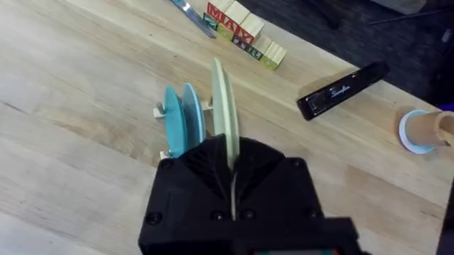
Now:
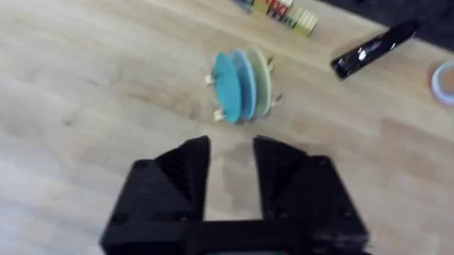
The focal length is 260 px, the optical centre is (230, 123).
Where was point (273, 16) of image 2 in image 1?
[238, 45]
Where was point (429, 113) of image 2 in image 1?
[395, 162]
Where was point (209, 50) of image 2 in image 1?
[162, 77]
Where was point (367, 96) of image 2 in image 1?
[333, 141]
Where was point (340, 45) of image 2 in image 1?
[308, 83]
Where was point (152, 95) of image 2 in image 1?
[87, 126]
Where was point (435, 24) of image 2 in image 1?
[400, 55]
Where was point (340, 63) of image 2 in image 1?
[307, 103]
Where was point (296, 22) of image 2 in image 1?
[262, 53]
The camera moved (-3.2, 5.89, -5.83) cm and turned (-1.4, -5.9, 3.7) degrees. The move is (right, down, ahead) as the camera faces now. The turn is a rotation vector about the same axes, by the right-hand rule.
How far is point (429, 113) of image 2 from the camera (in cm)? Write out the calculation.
In image 1: (395, 162)
Lens distortion: small
Corrected for the turn = (395, 162) rotated by (1.4, 5.9, -3.7) degrees = (437, 146)
Disparity in y = 146 - 113 = 33 px
Pixels from centre = 146 - 123 = 23 px
Depth = (focal length × move down - pixels from centre × move ahead) / disparity = (260 × 5.89 - 23 × (-5.83)) / 33 = (1531.4 - (-134.09)) / 33 = 1665.49 / 33 = 50.5 cm
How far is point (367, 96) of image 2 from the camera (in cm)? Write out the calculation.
In image 1: (333, 141)
Lens distortion: small
Corrected for the turn = (333, 141) rotated by (1.4, 5.9, -3.7) degrees = (366, 127)
Disparity in y = 127 - 96 = 31 px
Pixels from centre = 127 - 123 = 4 px
Depth = (focal length × move down - pixels from centre × move ahead) / disparity = (260 × 5.89 - 4 × (-5.83)) / 31 = (1531.4 - (-23.32)) / 31 = 1554.72 / 31 = 50.2 cm
